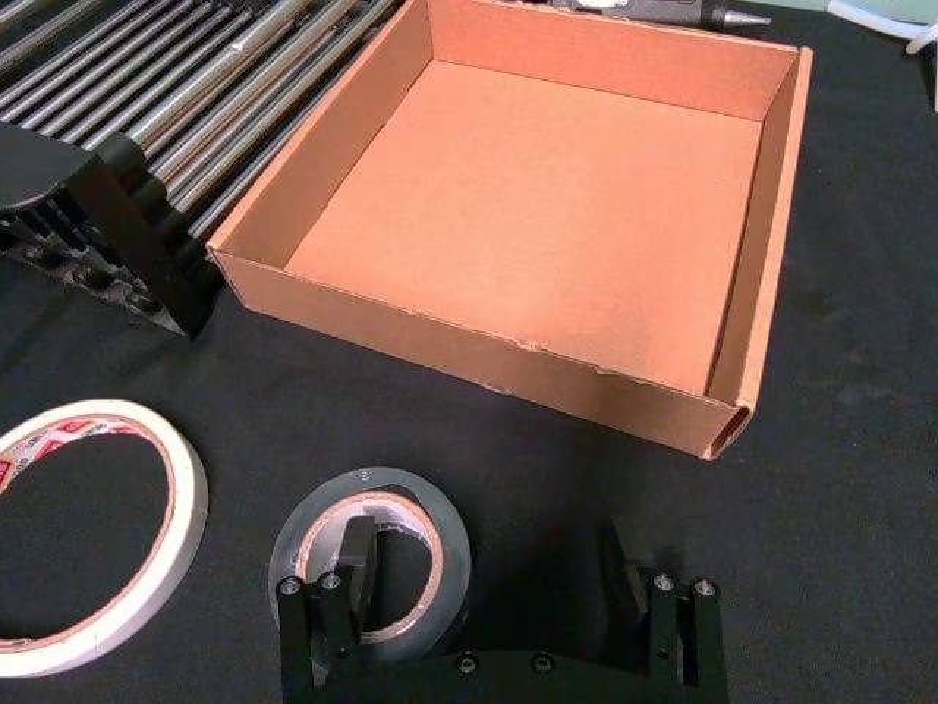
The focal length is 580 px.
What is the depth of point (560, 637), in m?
0.17
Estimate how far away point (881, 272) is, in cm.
24.2
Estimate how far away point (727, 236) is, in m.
0.26
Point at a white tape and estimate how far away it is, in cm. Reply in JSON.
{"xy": [40, 436], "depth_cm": 21.3}
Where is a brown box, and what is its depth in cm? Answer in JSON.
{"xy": [532, 201], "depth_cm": 27.4}
